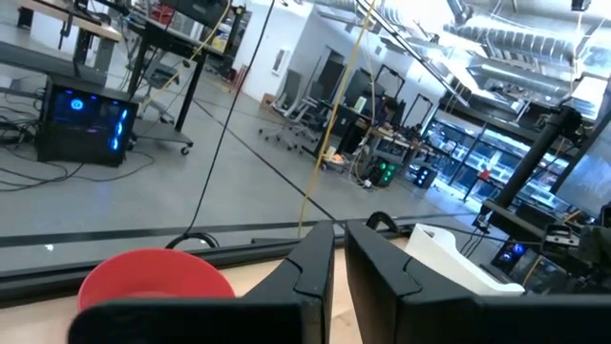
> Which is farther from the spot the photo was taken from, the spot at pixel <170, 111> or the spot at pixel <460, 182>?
The spot at pixel <460, 182>
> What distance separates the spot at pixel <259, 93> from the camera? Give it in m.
~5.70 m
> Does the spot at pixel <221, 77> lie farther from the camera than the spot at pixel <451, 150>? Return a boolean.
True
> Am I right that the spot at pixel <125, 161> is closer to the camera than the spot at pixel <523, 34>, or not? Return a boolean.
True
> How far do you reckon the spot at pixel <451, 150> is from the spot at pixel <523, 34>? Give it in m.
~1.86 m
